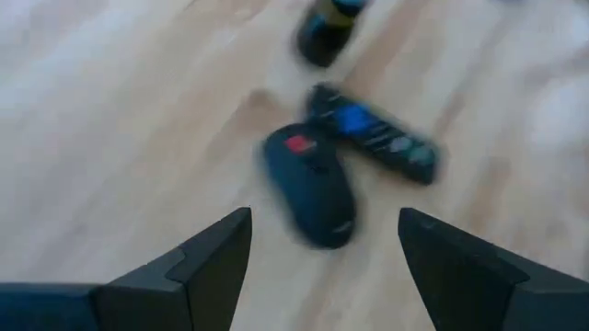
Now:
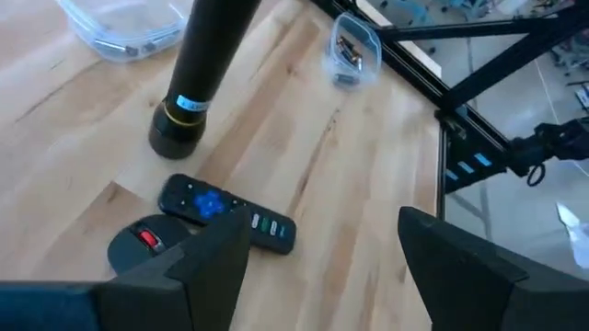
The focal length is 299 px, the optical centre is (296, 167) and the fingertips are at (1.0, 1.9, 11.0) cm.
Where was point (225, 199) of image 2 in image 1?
[368, 116]
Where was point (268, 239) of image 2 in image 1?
[408, 167]
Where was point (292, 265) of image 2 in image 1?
[432, 194]
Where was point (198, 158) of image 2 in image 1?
[345, 66]
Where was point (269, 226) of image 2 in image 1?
[411, 152]
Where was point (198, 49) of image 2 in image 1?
out of view
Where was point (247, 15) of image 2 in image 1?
out of view
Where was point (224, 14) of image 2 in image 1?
out of view
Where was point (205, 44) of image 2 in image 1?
out of view
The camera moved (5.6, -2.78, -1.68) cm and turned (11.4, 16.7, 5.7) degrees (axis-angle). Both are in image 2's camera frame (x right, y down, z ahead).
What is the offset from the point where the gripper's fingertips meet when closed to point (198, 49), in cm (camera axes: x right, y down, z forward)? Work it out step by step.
Same point in image 1: out of view, so can't triangulate
Estimated depth ≈ 19.7 cm
Right of the camera = (x - centre x) * depth / focal length = (198 - 296) * 19.7 / 299 = -6.5 cm
Down from the camera = (y - centre y) * depth / focal length = (49 - 167) * 19.7 / 299 = -7.8 cm
From the fingertips = (right, down, depth) - fingertips = (-6.5, -7.8, 19.7) - (1.0, 1.9, 11.0) = (-7.5, -9.7, 8.7) cm
Between the fingers? no
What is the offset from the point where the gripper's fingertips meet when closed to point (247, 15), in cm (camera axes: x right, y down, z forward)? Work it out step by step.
Same point in image 1: out of view, so can't triangulate
Estimated depth ≈ 17.9 cm
Right of the camera = (x - centre x) * depth / focal length = (247 - 296) * 17.9 / 299 = -2.9 cm
Down from the camera = (y - centre y) * depth / focal length = (15 - 167) * 17.9 / 299 = -9.1 cm
From the fingertips = (right, down, depth) - fingertips = (-2.9, -9.1, 17.9) - (1.0, 1.9, 11.0) = (-3.9, -11.0, 6.9) cm
Between the fingers? no
